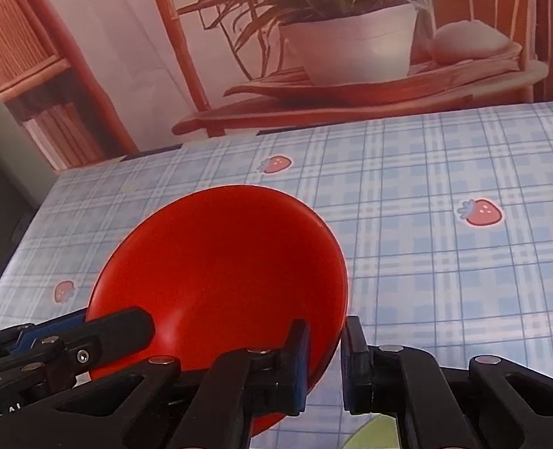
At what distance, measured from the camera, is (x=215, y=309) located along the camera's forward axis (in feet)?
0.62

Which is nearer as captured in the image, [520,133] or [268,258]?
[268,258]

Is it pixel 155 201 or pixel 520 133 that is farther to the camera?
pixel 155 201

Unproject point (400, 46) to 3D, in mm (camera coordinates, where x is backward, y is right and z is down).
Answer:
(-428, 126, -186)

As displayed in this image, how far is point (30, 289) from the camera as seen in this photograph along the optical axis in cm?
39.8

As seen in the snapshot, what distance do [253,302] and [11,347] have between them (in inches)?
4.30

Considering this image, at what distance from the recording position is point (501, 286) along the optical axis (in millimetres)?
240

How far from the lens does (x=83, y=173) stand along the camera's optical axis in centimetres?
51.8

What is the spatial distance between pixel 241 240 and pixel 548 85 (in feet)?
1.47

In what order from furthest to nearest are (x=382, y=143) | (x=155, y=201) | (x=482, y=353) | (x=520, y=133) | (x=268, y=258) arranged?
1. (x=155, y=201)
2. (x=382, y=143)
3. (x=520, y=133)
4. (x=482, y=353)
5. (x=268, y=258)

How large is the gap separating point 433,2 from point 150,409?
44.0cm

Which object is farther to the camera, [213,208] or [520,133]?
[520,133]

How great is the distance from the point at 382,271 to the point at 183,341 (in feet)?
0.47

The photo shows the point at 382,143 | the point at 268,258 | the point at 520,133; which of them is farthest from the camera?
the point at 382,143

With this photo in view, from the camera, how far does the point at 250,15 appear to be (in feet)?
1.42

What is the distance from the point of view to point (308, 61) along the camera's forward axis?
0.46 m

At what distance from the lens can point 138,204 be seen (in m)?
0.42

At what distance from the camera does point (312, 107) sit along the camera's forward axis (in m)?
0.51

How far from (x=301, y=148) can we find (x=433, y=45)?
0.612ft

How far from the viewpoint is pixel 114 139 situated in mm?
588

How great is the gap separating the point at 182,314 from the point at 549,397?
152 mm

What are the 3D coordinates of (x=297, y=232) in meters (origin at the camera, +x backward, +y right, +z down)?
(-0.164, 0.008, 0.003)

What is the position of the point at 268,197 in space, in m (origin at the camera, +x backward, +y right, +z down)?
(-0.169, -0.003, -0.010)
